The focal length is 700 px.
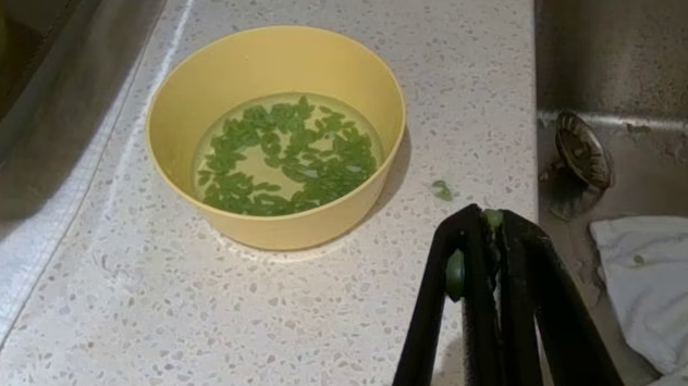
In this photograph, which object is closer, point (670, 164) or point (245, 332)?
point (245, 332)

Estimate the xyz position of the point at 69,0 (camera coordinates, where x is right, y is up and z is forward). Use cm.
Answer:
(-13.4, 9.4, 37.2)

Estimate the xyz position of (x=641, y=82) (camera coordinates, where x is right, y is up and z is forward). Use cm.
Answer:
(23.9, 9.0, 54.8)

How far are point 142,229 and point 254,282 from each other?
0.235ft

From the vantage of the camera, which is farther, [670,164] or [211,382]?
[670,164]

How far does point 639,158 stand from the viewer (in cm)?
55.5

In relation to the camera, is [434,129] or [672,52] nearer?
[434,129]

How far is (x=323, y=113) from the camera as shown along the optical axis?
14.34 inches

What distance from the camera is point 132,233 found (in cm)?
37.2

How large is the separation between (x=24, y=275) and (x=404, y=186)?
0.195 metres

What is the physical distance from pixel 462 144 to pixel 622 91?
0.266 m

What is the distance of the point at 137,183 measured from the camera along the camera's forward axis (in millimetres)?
388

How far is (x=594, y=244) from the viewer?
515 millimetres

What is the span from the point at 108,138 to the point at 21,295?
0.317 feet

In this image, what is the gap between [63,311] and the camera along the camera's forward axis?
0.353 metres

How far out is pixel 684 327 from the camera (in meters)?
0.459

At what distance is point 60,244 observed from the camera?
378mm

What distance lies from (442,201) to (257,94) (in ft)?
0.371

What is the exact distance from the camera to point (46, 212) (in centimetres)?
38.7

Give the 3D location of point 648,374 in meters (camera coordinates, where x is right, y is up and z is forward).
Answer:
(0.210, -0.125, 0.455)

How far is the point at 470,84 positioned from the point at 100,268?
21.3 centimetres
